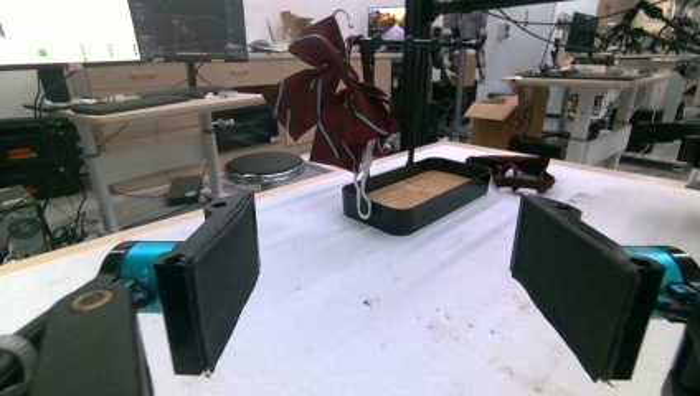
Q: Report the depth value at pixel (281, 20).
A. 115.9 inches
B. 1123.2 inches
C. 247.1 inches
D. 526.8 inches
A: A
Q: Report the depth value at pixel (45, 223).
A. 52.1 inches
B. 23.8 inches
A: A
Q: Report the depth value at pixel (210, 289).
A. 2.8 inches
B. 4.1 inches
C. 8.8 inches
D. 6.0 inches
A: A
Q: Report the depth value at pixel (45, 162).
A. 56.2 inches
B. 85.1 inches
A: B
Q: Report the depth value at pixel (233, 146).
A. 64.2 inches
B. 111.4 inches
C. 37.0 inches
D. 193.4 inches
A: B
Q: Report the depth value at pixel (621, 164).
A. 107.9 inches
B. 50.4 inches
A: A
